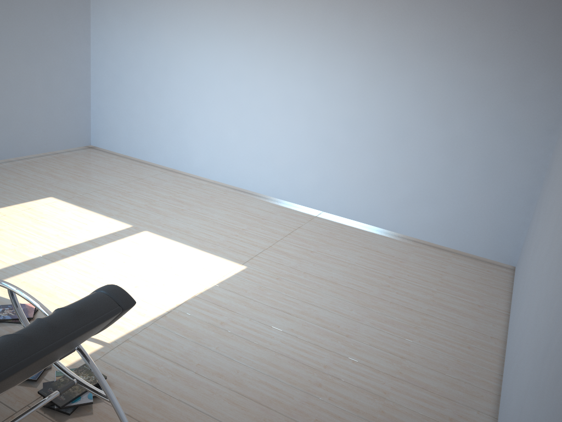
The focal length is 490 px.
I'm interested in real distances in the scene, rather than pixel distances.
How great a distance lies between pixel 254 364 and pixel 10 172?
4.60 m

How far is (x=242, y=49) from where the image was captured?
20.0ft

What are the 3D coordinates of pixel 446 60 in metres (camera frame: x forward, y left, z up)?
(5.07, -1.72, 1.56)

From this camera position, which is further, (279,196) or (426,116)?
(279,196)

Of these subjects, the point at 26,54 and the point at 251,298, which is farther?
the point at 26,54

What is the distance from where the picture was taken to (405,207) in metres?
5.66

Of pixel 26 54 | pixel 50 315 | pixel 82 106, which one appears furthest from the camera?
pixel 82 106

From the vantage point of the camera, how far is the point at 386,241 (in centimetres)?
559

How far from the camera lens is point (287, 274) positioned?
177 inches

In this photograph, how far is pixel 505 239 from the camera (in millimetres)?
5238

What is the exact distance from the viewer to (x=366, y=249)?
530 cm

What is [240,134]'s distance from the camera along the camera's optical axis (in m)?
6.43

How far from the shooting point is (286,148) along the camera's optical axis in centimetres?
617

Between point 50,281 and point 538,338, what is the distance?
11.2ft

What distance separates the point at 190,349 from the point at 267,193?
11.2 feet

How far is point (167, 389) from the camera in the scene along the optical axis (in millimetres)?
2885

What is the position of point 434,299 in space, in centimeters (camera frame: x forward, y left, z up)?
(439, -138, -80)

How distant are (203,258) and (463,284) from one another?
2.54 meters

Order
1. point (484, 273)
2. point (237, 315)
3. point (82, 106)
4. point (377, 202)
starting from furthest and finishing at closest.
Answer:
point (82, 106) > point (377, 202) > point (484, 273) > point (237, 315)

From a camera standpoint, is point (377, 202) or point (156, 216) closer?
point (156, 216)

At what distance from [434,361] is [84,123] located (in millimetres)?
6234

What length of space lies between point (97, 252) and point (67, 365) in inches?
62.7

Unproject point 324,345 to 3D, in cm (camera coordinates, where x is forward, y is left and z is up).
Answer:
(352, -32, -97)
